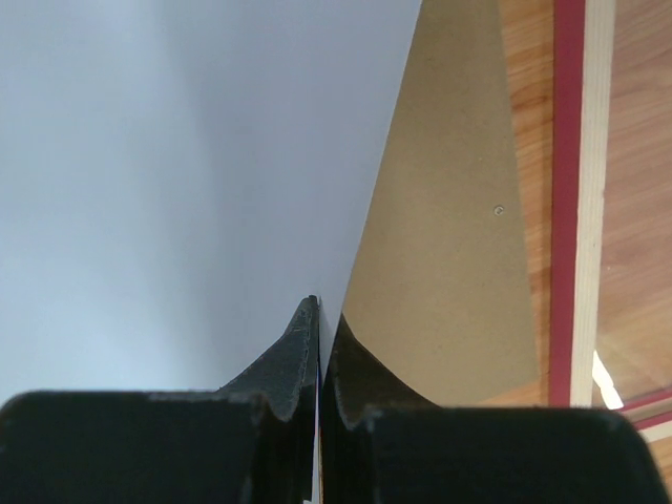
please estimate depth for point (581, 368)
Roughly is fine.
264 millimeters
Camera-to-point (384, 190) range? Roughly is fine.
218 millimeters
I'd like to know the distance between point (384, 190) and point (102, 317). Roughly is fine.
147 millimeters
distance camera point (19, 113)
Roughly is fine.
174 millimeters
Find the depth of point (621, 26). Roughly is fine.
218 millimeters
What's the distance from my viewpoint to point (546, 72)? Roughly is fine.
216 millimeters
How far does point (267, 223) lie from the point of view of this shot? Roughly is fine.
211 millimeters
